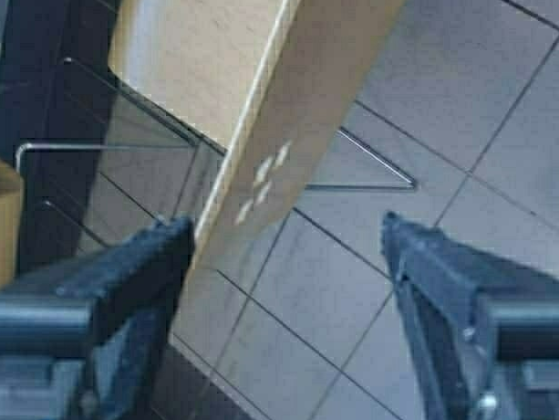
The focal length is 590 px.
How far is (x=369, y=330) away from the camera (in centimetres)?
129.3

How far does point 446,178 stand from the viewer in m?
1.099

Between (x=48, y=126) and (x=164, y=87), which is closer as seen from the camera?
(x=164, y=87)

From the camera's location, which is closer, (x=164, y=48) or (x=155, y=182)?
(x=164, y=48)

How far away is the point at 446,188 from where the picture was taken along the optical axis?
3.627 ft

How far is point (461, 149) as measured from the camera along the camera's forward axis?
1068mm

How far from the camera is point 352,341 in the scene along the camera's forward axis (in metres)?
1.324

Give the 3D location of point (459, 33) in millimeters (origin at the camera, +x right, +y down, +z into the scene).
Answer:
(313, -308, 1007)

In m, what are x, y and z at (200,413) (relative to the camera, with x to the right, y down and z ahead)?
(-0.219, 0.563, 1.656)

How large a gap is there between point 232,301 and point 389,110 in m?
0.634

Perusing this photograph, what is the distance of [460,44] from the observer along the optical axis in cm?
101.2

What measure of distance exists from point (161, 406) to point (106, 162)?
0.726m

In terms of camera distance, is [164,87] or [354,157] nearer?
[164,87]

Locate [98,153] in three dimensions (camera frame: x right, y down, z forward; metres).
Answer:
(-0.462, -0.144, 1.523)

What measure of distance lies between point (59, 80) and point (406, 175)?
33.19 inches

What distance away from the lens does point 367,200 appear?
1.195 meters

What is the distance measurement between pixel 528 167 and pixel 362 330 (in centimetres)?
51.0

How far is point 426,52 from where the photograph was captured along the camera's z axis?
1045 mm

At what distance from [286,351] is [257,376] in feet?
0.432

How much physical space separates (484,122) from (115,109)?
867 millimetres

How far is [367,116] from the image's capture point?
1140 mm
